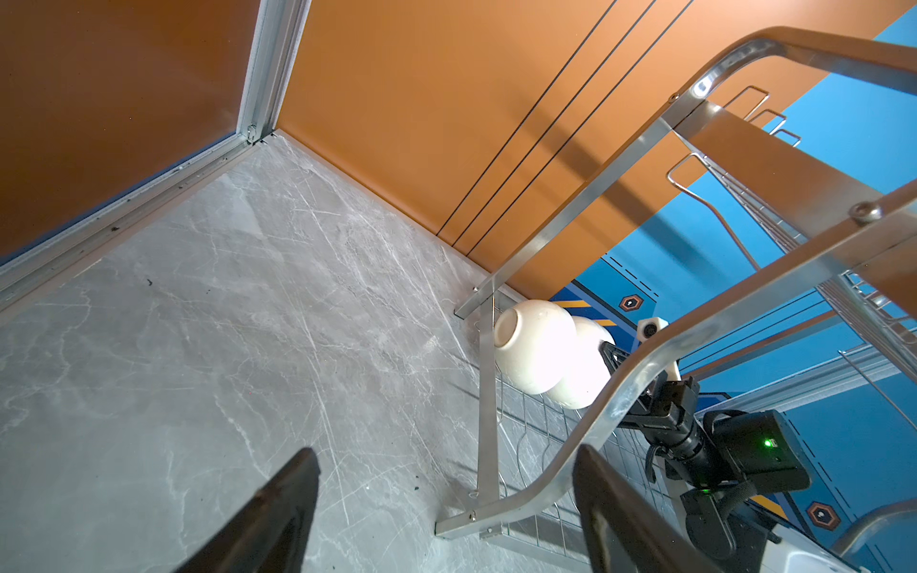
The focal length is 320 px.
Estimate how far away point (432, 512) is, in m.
0.307
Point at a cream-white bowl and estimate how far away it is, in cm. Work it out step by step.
Location: (533, 331)
Opposite edges: (495, 346), (575, 346)
Apparent span = 575 - 495 = 80 px
True span ≈ 9.3 cm
Depth = focal length * true span / apparent span = 320 * 9.3 / 80 = 37.2 cm
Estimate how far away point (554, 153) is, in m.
0.508
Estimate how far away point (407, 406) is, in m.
0.355
